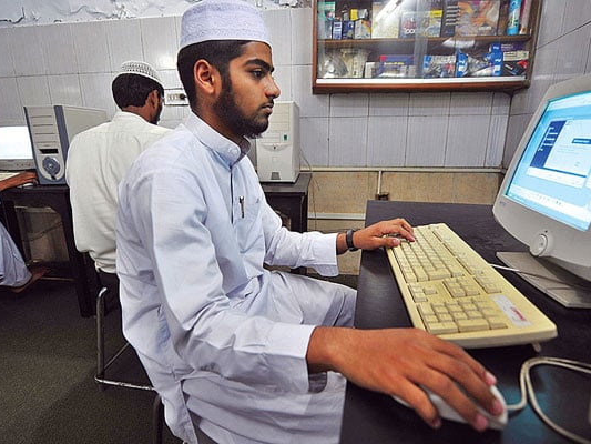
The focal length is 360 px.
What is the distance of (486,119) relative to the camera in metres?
2.23

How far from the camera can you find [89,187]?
1.45 meters

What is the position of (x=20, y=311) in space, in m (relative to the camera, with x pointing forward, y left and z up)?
(2.10, 1.70, -0.55)

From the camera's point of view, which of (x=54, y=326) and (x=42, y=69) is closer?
(x=54, y=326)

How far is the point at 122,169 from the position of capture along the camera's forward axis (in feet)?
4.73

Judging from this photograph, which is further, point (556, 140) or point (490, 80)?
point (490, 80)

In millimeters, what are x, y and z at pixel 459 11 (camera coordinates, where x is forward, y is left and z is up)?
(1967, -863, 1115)

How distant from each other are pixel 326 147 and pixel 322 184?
250mm

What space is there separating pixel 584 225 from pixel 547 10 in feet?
5.77

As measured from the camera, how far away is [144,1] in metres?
2.22

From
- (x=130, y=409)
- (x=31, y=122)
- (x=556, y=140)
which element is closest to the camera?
(x=556, y=140)

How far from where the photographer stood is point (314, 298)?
1.08m

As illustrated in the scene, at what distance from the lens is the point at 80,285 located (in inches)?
78.4

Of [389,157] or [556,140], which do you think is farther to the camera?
[389,157]

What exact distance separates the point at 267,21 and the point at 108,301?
2.02m

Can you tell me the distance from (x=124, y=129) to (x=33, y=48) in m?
1.55

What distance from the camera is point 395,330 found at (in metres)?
0.46

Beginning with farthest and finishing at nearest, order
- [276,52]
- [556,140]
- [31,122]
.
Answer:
[276,52]
[31,122]
[556,140]

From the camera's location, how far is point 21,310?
2.11m

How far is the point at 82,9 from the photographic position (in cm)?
225

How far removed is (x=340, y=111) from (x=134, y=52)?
4.61 feet

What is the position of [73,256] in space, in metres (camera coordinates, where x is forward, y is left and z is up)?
(1.96, 1.27, -0.20)

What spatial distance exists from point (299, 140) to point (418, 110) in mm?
745
